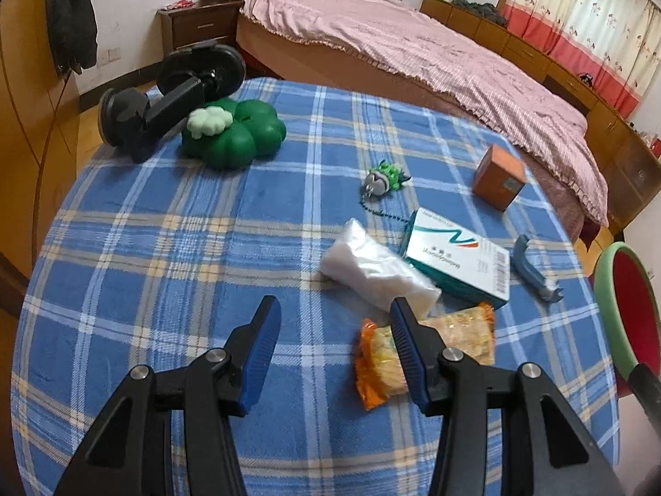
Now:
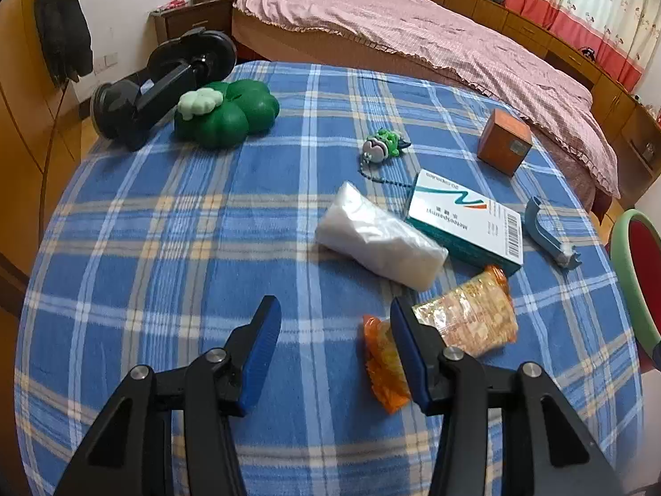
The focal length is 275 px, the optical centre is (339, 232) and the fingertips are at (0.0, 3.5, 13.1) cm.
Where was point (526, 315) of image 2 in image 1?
[508, 345]
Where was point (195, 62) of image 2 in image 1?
[204, 76]
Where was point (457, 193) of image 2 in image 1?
[451, 232]
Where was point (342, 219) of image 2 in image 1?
[347, 254]
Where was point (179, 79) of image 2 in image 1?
[188, 94]
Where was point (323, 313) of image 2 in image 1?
[324, 340]
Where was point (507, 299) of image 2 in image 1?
[491, 334]
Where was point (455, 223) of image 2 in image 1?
[448, 262]
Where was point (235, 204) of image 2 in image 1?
[242, 230]
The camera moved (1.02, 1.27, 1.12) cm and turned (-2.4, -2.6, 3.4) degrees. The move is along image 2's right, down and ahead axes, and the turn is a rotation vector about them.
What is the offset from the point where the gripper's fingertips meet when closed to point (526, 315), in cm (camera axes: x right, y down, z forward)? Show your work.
Match in image 1: (508, 345)
Lens distortion: too large to triangulate
Depth ≈ 15.0 cm
Right of the camera ≈ 12.9 cm
Down from the camera ≈ 5.7 cm
Offset = (right, down, depth) - fingertips = (12.9, 5.7, 15.0) - (0.0, 3.5, 13.1) = (12.9, 2.2, 1.9) cm
Between the fingers? no
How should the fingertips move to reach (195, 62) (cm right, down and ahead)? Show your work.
Match in image 1: (204, 76)
Lens distortion: too large to triangulate
Depth ≈ 20.9 cm
Right of the camera ≈ -14.5 cm
Down from the camera ≈ -17.2 cm
Offset = (right, down, depth) - fingertips = (-14.5, -17.2, 20.9) - (0.0, 3.5, 13.1) = (-14.5, -20.7, 7.8) cm
Between the fingers? no
